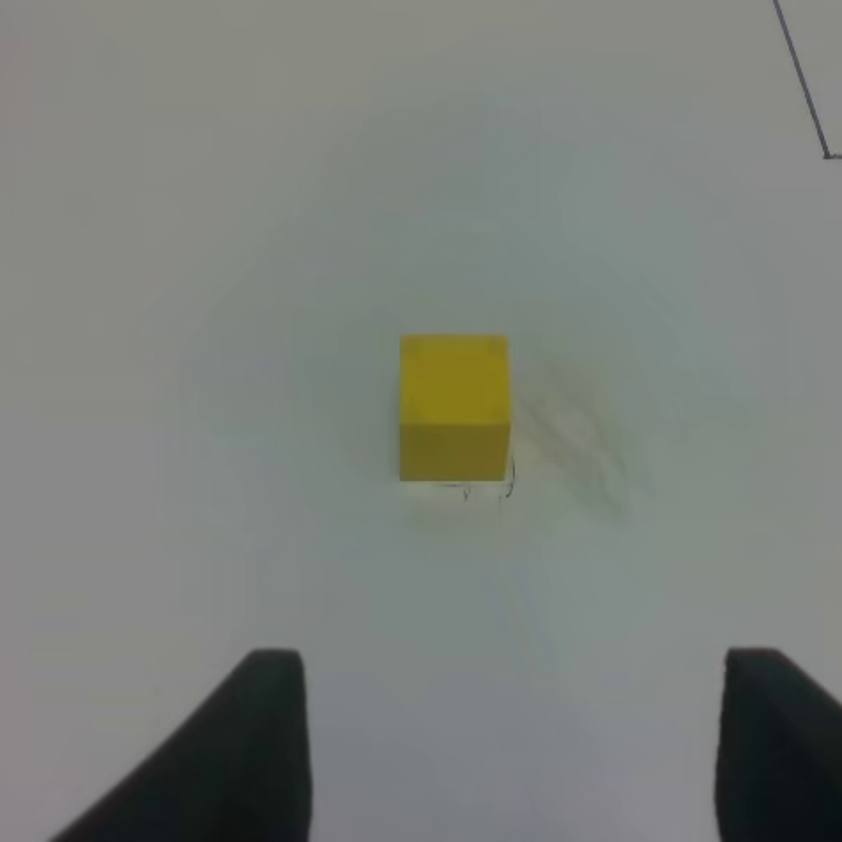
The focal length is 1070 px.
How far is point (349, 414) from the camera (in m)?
0.41
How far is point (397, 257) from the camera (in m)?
0.46
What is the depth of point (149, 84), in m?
0.51
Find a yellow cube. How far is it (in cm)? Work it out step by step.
Location: (453, 405)
Opposite edges: (456, 335), (456, 483)
Span in pixels = 483 − 335 = 148 px
Real span ≈ 5.5 cm
Depth = focal length × real span ÷ span in pixels = 1070 × 5.5 ÷ 148 = 39.8 cm
